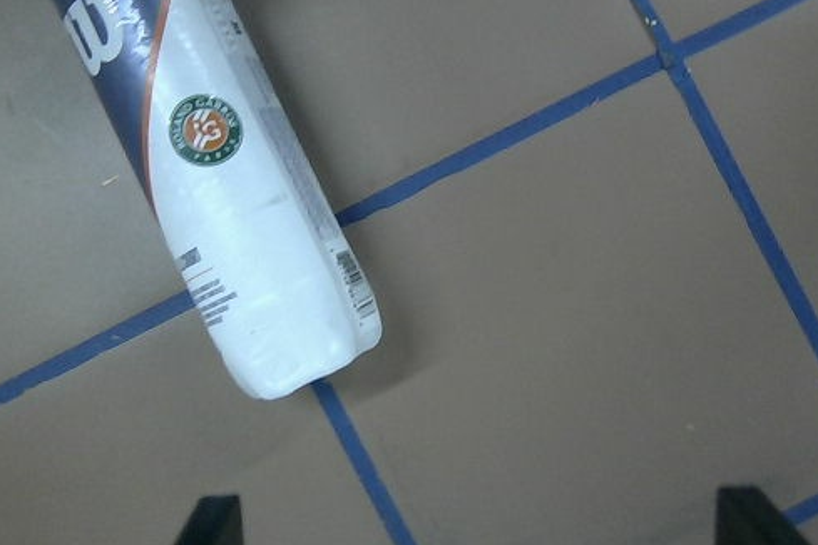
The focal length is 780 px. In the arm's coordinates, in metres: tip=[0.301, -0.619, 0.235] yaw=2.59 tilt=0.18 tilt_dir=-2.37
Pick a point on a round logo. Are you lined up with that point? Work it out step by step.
Round logo: at (203, 126)
Going straight down, the gripper lands at: (425, 375)
Offset right in the image: about -0.093 m
Offset up in the image: about 0.114 m
Image right, in the arm's axes = (cos(yaw), sin(yaw)) = (cos(2.59), sin(2.59)) = (-0.852, 0.524)
Image up, in the arm's axes = (-sin(yaw), cos(yaw)) = (-0.524, -0.852)
Move = offset right * image right + offset up * image up = -0.093 * (-0.852, 0.524) + 0.114 * (-0.524, -0.852) = (0.019, -0.146) m
New position = tip + move = (0.301, -0.619) + (0.019, -0.146) = (0.320, -0.765) m
Length of the move = sqrt(0.019^2 + (-0.146)^2) = 0.147 m
Lined up (within 0.02 m)? 0.147 >= 0.02, so no
